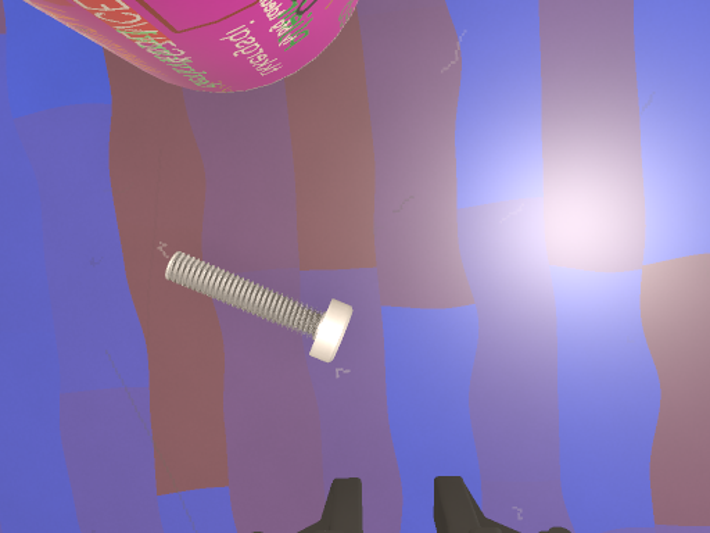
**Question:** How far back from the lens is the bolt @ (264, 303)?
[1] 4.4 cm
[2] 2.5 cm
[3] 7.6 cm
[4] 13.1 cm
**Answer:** 4

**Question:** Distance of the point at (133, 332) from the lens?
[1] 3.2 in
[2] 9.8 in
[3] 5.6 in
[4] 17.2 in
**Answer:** 3

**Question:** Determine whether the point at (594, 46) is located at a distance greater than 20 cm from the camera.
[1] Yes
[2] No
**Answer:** 2

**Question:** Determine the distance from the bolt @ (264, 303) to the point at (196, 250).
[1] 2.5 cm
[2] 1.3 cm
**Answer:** 1

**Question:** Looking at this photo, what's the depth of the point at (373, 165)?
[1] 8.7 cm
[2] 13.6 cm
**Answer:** 2

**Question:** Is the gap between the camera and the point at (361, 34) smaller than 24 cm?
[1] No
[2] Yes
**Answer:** 2

